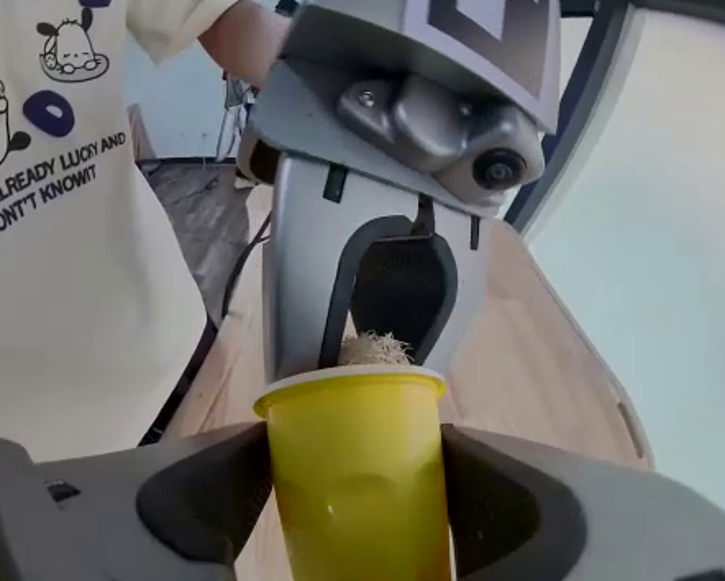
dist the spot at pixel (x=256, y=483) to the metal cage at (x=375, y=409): not visible
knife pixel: knife not found
yellow plastic cup position in the image: (x=360, y=507)
the spot at pixel (x=197, y=353) / the spot at pixel (x=136, y=402) distance: 8.7 cm
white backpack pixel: can't see any white backpack
